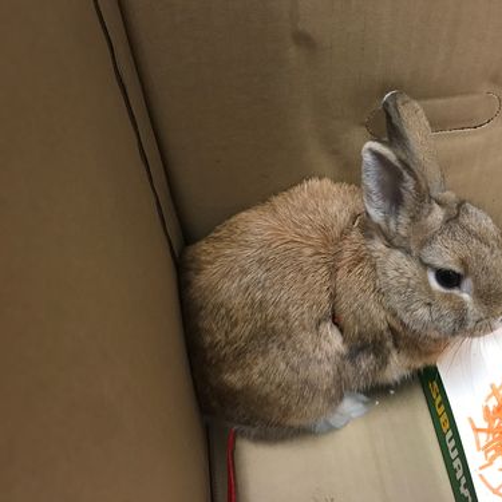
| closer to viewer the spot at [395, 416] vs the spot at [462, 248] | the spot at [462, 248] |
| distance from camera to the rabbit at [340, 287] | 76.9 cm |
| the spot at [60, 273] camera range | 54.3 cm |
| depth at the spot at [163, 56] | 70.9 cm |
| est. distance the rabbit at [340, 287] to the spot at [163, 56] | 20.7 cm |
| the spot at [395, 416] / the spot at [60, 273] distance | 40.0 cm |
